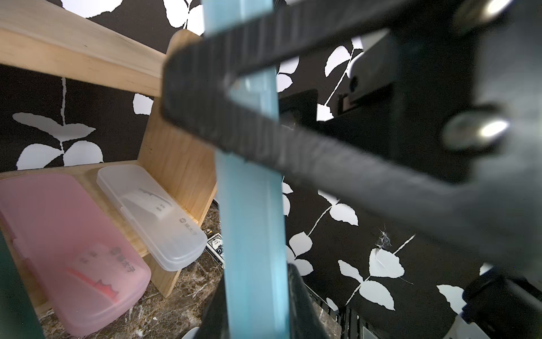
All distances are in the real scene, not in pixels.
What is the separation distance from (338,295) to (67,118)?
35.56 inches

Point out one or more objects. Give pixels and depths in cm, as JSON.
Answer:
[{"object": "pink case", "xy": [74, 249], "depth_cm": 20.4}]

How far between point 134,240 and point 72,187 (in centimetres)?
11.4

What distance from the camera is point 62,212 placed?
23.0 cm

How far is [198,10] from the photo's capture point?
1.610 feet

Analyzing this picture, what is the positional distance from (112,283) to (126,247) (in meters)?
0.04

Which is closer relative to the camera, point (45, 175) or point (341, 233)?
point (45, 175)

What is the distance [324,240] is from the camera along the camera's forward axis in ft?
2.24

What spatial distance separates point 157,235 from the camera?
0.27 metres

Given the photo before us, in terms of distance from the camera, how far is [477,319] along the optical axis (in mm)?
265

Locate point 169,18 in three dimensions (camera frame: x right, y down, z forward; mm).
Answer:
(-228, -324, 448)

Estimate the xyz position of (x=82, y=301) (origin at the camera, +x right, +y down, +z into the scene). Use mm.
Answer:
(-170, 119, 175)

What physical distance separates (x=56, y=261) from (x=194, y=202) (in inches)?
7.12

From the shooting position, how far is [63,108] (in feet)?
1.26

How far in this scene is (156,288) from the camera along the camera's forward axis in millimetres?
429

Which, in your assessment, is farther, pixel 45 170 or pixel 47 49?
pixel 45 170

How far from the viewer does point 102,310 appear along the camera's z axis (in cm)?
17.8

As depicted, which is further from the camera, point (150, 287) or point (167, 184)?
point (150, 287)
